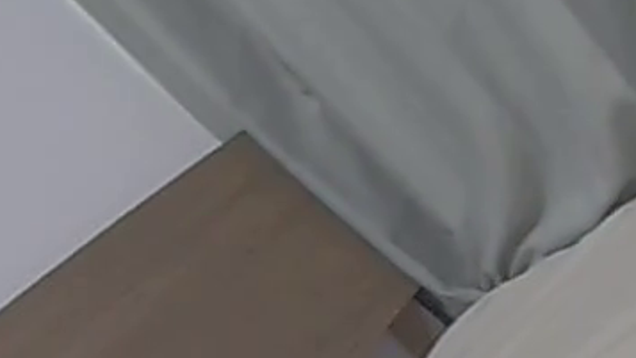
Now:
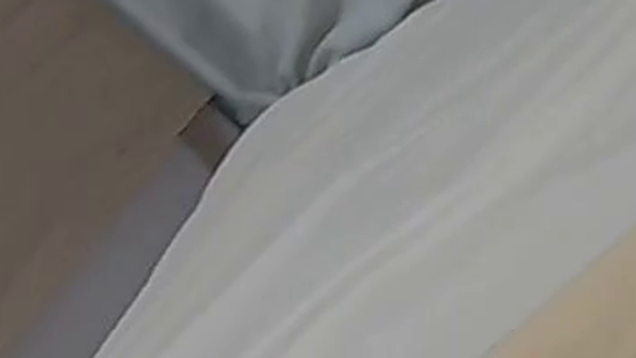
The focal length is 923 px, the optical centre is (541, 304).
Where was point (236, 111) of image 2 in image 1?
[440, 307]
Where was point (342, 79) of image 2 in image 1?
[536, 286]
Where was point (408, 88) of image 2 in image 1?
[600, 304]
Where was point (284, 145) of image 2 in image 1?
[481, 351]
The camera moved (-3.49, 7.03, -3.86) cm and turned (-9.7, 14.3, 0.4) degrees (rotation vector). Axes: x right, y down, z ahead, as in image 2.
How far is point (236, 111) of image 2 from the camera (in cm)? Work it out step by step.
Same point in image 1: (440, 307)
Lens distortion: too large to triangulate
Estimated depth ≈ 144.5 cm
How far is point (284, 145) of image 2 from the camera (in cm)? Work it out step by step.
Same point in image 1: (481, 351)
Lens distortion: too large to triangulate
Estimated depth ≈ 116.0 cm
